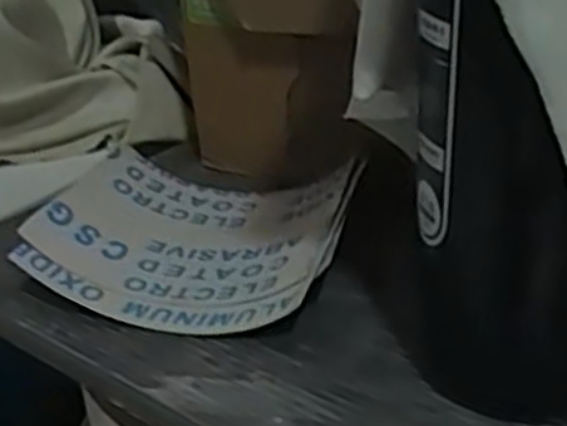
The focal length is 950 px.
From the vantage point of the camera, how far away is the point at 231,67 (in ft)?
1.616

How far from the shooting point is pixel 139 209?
1.504 ft

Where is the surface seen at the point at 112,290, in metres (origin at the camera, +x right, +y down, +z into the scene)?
(-0.072, 0.033, 0.400)

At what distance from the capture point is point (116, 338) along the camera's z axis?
37.4 cm

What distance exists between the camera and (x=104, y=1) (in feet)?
2.525

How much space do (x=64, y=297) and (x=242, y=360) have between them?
8.6 centimetres

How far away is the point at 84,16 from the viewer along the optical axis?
0.656 meters

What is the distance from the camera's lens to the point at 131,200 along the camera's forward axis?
1.517 feet

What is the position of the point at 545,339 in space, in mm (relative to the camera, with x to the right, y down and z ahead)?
(83, 40, 302)

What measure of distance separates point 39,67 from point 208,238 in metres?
0.227

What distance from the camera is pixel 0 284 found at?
1.401ft

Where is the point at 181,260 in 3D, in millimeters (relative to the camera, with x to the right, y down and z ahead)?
(-46, 22, 426)

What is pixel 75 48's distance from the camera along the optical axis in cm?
64.6

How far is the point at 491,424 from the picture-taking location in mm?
311
